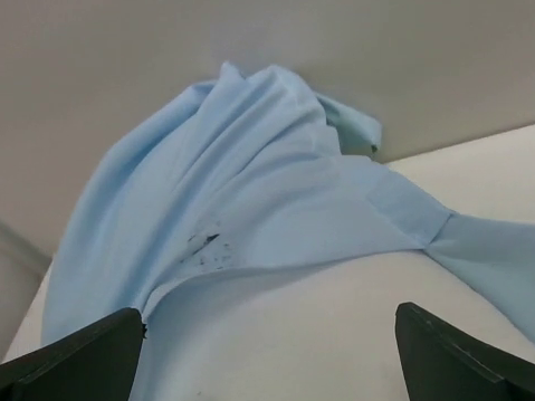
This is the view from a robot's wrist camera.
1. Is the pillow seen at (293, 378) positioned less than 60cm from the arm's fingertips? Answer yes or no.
yes
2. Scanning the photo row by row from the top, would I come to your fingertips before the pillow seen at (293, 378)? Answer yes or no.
yes
